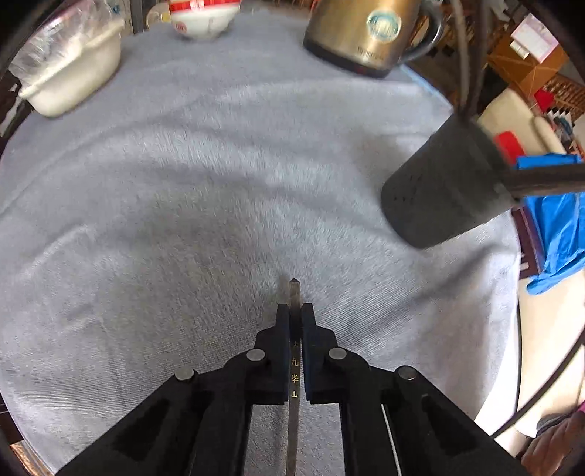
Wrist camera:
Input: Distance of the pale grey-blue cloth @ x=180, y=182 from camera < 83 mm? True or false?
Output: false
Input: Assess if the spot at pixel x=380, y=189 is at a larger distance from the camera than the spot at pixel x=289, y=233. True or false?
Output: true
Input: Depth to the spot at pixel x=398, y=265, please. I need it in millimetres. Digits only.
Output: 165
Input: What distance is the spot at pixel x=317, y=295 from the camera at? I need it in millimetres. Digits only.
Output: 143
Input: Camera-to-spot at pixel x=202, y=275 range? I need it in millimetres. Digits only.
Output: 133
